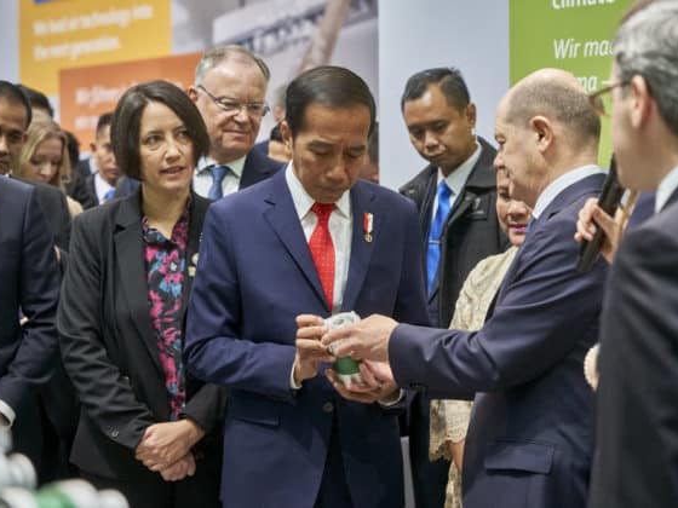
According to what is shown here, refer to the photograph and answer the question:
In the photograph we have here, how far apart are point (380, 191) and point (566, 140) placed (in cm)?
64

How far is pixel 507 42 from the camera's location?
17.2 feet

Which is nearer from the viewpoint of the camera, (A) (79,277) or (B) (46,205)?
(A) (79,277)

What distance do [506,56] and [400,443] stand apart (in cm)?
279

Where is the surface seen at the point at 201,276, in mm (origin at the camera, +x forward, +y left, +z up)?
(2869, 359, -59)

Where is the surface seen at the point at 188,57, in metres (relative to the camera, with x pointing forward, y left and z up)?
(7.43, 1.02, 1.33)

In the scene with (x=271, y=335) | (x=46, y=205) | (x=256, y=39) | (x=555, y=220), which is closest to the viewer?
(x=555, y=220)

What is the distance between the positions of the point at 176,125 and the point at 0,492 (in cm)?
229

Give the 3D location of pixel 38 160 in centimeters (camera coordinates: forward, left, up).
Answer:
(526, 145, 45)

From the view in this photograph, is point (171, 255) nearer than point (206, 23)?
Yes

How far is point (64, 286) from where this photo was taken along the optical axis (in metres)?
3.32

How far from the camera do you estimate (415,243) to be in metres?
2.99

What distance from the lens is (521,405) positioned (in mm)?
2388

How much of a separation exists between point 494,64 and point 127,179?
1.97m

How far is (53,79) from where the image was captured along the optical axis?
8.39 m

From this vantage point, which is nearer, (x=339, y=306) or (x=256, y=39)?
(x=339, y=306)

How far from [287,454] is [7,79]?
6575mm

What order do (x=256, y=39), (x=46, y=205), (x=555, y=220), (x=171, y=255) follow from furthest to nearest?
(x=256, y=39) > (x=46, y=205) > (x=171, y=255) > (x=555, y=220)

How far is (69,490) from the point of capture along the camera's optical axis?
1.31 m

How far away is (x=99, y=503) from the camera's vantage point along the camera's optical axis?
132cm

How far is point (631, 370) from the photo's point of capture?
56.8 inches

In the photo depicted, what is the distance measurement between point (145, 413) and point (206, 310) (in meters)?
0.49

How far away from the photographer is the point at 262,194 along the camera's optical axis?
2904 mm
